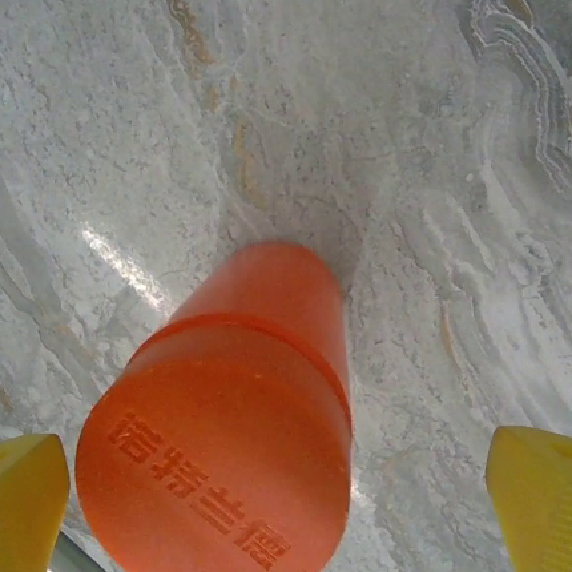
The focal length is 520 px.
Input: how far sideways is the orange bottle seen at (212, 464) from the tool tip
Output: From here, 1.2cm to the left.
